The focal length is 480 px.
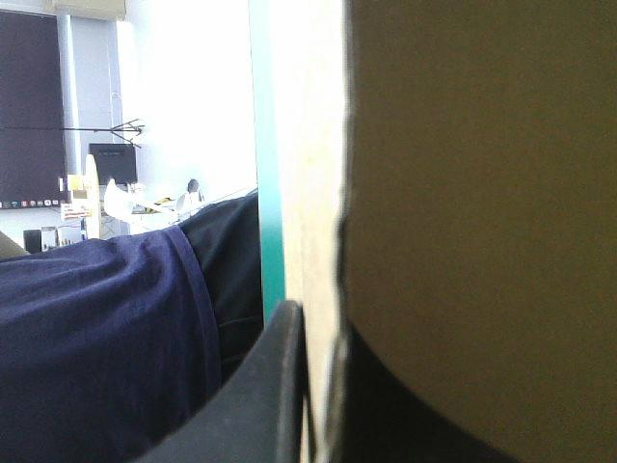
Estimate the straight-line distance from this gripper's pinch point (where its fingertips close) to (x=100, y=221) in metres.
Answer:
3.50

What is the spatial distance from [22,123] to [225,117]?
221.2 cm

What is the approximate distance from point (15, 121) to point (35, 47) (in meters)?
0.59

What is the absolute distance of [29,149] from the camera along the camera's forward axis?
367.5 cm

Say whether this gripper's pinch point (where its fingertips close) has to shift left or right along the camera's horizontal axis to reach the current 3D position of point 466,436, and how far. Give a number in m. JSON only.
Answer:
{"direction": "right", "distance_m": 0.019}

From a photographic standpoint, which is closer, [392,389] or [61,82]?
[392,389]

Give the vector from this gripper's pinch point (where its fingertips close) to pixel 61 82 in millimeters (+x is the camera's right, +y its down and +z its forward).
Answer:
(-1921, -1020, 3673)

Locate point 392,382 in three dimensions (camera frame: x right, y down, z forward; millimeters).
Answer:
(14, 29, 79)

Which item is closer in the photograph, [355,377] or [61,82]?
[355,377]

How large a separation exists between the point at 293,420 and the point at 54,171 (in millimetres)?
4174

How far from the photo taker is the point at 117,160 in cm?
373.6

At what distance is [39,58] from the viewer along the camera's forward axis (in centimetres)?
373.3

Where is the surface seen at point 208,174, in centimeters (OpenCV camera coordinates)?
(-51.9, -18.2, 256.7)

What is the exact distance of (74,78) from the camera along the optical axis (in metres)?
3.84

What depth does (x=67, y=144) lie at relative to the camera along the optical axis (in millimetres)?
3788

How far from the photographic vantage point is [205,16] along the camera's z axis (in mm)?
2473

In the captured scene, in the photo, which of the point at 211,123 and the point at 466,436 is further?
the point at 211,123

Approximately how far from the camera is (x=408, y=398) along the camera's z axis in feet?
0.24

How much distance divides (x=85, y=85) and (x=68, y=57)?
0.24 m

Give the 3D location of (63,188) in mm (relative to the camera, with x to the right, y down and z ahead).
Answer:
(-1894, -150, 3767)

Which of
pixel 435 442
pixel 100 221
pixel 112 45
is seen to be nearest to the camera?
pixel 435 442

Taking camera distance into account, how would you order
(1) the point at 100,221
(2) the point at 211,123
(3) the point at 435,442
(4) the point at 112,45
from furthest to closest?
(4) the point at 112,45
(1) the point at 100,221
(2) the point at 211,123
(3) the point at 435,442

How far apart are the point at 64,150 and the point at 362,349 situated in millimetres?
4179

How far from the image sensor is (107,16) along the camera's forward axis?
3.94m

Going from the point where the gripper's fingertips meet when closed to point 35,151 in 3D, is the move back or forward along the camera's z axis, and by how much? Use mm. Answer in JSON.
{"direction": "forward", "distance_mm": 3572}

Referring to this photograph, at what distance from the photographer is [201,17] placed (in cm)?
251.4

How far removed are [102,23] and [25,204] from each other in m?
1.58
